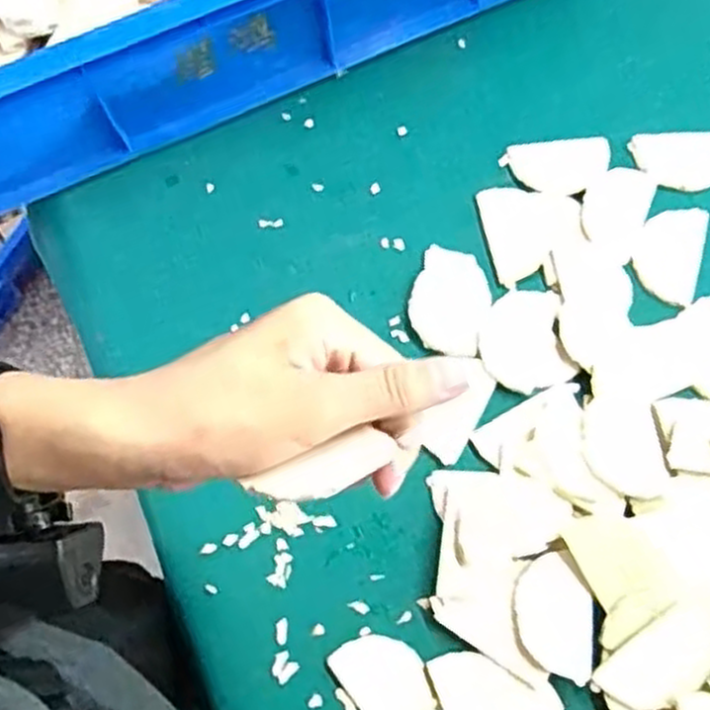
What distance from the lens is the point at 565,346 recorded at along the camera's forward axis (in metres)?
0.508

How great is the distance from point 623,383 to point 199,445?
1.052 feet

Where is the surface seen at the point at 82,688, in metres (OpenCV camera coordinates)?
(-0.123, 0.151, 0.357)

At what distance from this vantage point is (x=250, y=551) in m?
0.484

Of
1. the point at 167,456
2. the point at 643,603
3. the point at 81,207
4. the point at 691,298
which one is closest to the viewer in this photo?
the point at 167,456

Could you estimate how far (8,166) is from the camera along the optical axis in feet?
1.777

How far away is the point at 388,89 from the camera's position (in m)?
0.593

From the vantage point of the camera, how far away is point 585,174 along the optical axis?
549mm

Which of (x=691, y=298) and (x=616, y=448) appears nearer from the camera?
(x=616, y=448)

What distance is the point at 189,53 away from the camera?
1.726 feet

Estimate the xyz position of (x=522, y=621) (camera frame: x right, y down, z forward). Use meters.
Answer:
(0.096, 0.153, 0.451)

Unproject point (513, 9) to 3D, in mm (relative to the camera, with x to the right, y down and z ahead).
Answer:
(120, -262, 600)

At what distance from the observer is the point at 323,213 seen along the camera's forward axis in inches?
22.05

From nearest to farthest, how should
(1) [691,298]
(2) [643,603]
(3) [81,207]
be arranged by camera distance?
(2) [643,603] < (1) [691,298] < (3) [81,207]

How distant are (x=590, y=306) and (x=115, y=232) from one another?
34.1cm

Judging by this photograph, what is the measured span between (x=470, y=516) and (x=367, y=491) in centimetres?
6.5

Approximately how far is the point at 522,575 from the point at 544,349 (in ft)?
0.471

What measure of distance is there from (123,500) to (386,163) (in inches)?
36.76

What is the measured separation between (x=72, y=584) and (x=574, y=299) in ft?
1.166

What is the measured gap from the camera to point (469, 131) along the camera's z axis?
22.65 inches

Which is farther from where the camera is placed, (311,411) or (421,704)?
(421,704)

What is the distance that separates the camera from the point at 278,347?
0.269 metres

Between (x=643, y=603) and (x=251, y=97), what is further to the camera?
(x=251, y=97)
